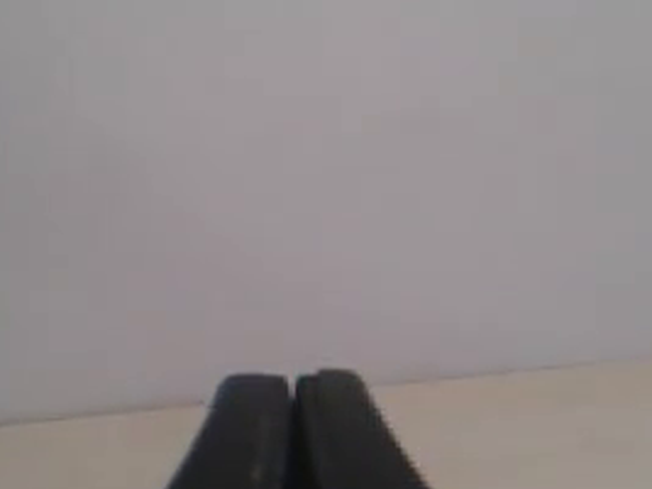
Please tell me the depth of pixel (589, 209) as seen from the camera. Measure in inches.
It's 26.1 in away.
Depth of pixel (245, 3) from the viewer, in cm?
Estimated at 63.6 cm.
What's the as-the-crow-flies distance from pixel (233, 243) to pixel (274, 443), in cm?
Straight line: 59.1 cm.
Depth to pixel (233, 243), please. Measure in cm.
Depth: 69.0 cm.
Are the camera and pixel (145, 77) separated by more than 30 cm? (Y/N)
Y
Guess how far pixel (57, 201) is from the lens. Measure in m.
Looks like 0.691 m.
